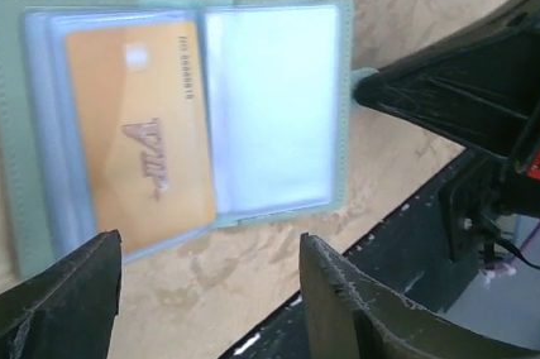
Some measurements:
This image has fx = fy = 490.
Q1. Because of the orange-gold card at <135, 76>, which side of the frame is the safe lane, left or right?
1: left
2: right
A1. 2

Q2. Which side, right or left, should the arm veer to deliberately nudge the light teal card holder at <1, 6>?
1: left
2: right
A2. 1

